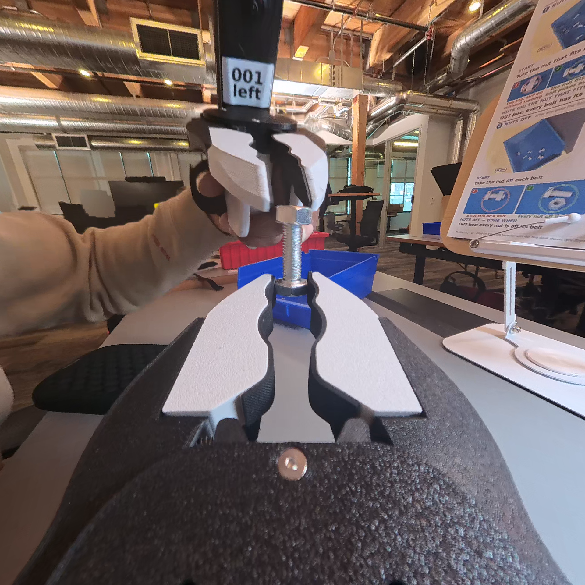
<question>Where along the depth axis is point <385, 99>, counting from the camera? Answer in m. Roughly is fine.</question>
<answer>Roughly 4.0 m</answer>
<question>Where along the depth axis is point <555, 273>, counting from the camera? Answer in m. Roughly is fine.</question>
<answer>Roughly 1.5 m</answer>
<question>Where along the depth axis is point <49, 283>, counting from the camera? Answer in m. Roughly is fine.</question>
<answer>Roughly 0.3 m</answer>
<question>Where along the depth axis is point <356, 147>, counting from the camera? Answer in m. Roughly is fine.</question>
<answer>Roughly 4.3 m</answer>
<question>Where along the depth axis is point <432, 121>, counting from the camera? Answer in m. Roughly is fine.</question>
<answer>Roughly 4.4 m</answer>
